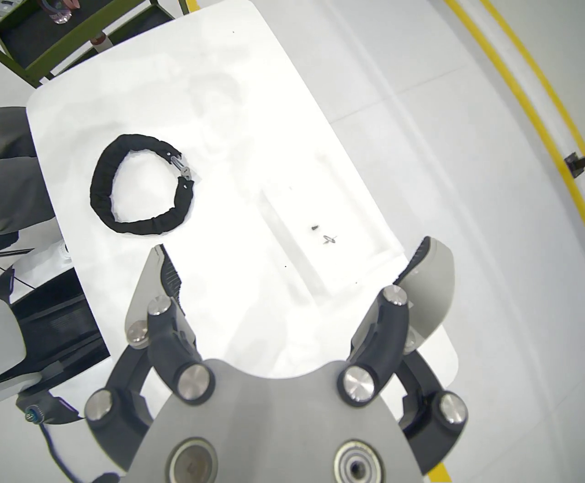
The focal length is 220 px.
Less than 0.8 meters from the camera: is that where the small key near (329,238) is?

yes

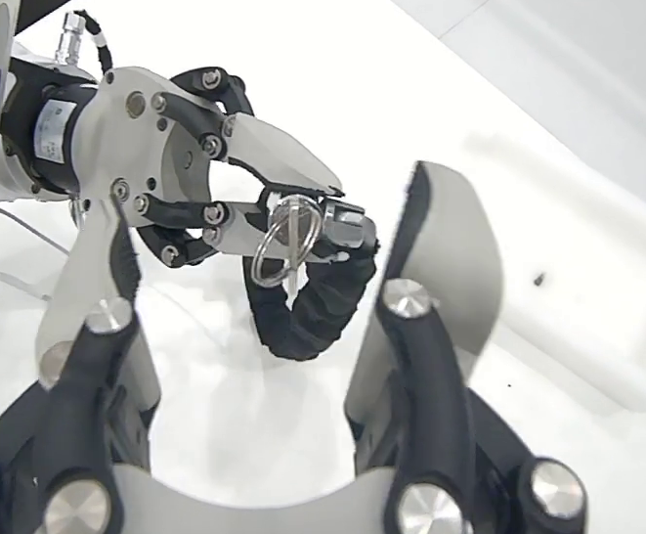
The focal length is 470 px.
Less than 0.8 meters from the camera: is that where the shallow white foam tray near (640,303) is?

yes

